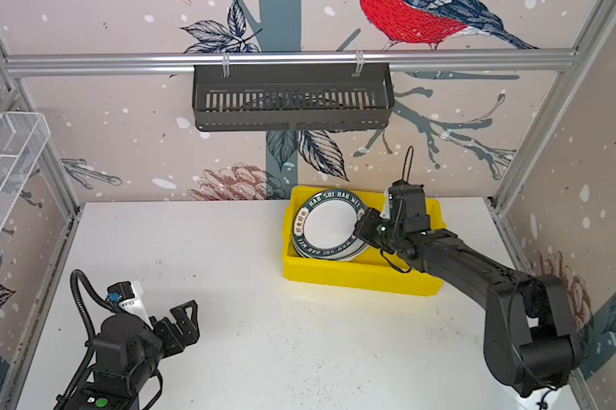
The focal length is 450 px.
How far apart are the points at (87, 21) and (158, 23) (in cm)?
14.3
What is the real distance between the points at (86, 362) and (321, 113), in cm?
77.8
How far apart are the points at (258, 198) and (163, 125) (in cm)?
33.6
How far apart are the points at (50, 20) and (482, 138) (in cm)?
103.2
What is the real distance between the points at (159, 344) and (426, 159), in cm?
85.8
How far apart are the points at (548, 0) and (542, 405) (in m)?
0.791
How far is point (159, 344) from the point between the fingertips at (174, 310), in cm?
11.8
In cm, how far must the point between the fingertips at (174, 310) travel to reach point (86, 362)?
22.9
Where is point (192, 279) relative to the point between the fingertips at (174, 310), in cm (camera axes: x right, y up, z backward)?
-0.6, 3.6, -25.7
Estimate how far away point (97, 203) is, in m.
1.273
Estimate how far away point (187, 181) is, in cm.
124.3
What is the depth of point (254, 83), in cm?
95.2
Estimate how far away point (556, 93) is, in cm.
102.1
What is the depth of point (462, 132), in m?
1.131
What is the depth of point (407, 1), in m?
0.907
